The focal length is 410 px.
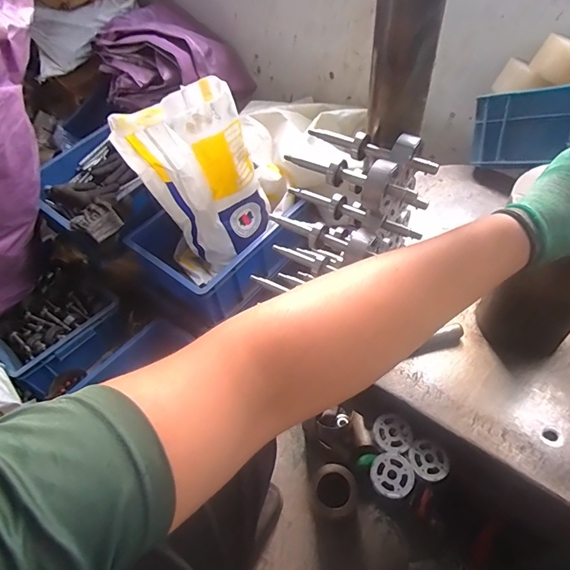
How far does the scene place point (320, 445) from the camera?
2.985 feet

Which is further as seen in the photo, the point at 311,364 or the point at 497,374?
the point at 497,374

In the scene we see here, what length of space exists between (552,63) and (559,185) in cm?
55.1

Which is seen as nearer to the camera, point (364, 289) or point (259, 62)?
point (364, 289)

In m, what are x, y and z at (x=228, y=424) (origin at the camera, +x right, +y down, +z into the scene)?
(-0.036, 0.089, 0.262)

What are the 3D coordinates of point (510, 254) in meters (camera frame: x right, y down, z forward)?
(0.186, -0.025, 0.340)

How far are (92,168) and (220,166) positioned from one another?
43.4 centimetres

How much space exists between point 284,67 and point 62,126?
31.16 inches

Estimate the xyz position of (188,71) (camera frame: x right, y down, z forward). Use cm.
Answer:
(-25.3, -55.8, 107.6)

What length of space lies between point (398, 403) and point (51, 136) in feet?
4.517

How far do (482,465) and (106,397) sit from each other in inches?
31.05

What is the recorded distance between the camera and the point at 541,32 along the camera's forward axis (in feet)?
2.680

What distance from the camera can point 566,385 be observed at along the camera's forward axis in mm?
529

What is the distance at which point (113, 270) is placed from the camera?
3.456 ft

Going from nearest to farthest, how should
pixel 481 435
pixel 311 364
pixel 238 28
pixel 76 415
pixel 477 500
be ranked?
pixel 76 415
pixel 311 364
pixel 481 435
pixel 477 500
pixel 238 28

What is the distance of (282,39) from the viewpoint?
3.902 feet

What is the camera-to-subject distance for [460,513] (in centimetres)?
79.6

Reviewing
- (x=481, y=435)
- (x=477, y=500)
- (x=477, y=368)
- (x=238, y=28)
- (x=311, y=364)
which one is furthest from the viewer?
(x=238, y=28)

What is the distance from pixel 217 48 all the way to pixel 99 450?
3.853 ft

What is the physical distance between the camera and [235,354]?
26.8 centimetres

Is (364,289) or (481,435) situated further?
(481,435)

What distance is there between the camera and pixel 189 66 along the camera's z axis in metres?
1.077

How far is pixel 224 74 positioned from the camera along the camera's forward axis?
3.930 feet
